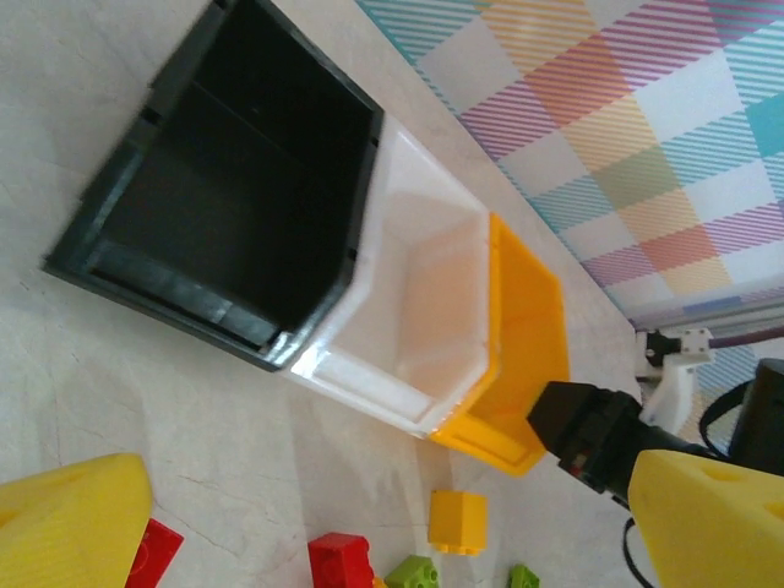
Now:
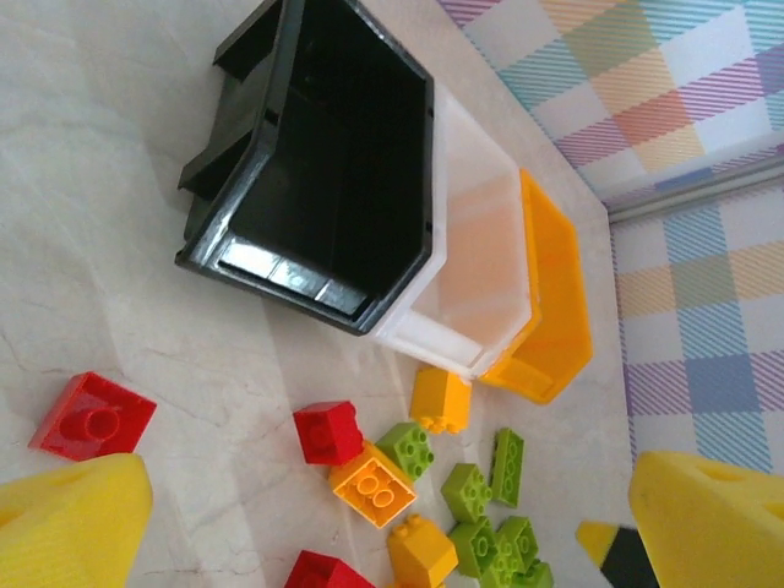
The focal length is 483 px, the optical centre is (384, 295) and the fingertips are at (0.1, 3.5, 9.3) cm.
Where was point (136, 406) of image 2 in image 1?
[165, 538]
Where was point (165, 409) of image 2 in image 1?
[190, 537]
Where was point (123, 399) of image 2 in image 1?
[155, 531]
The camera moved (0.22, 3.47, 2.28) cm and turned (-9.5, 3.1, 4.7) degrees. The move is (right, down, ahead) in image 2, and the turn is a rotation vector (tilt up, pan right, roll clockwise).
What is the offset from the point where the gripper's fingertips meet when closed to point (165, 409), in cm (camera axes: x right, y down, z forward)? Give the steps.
In image 1: (190, 537)
Lens distortion: small
With the camera's turn undone = (190, 537) rotated by (9.5, -3.1, -4.7) degrees = (190, 463)
Disparity in y = 463 - 409 = 54 px
Pixels from centre = 463 - 295 = 168 px
Depth = (focal length * move down - pixels from centre * move ahead) / disparity = (483 * 3.47 - 168 * 2.28) / 54 = (1676.01 - 383.04) / 54 = 1292.97 / 54 = 23.9 cm
Right of the camera = (x - centre x) * depth / focal length = (165 - 384) * 23.9 / 483 = -10.8 cm
Down from the camera = (y - centre y) * depth / focal length = (409 - 295) * 23.9 / 483 = 5.6 cm
From the fingertips = (right, down, depth) - fingertips = (-10.8, 5.6, 23.9) - (0.1, 3.5, 9.3) = (-10.9, 2.1, 14.6) cm
If I closed now, would that point be between the fingertips? no
